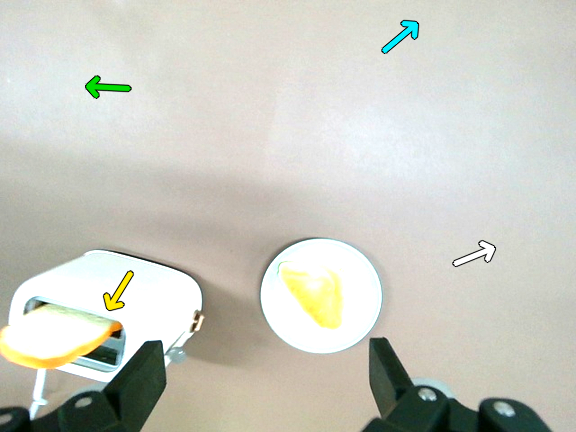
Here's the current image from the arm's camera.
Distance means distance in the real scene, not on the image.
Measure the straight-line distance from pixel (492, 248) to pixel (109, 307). About 23.3 inches.
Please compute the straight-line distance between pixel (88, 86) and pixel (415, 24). About 21.4 inches.
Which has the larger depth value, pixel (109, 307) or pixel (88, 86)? Pixel (88, 86).
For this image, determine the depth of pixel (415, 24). About 20.8 inches.
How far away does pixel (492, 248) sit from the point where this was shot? About 22.4 inches.
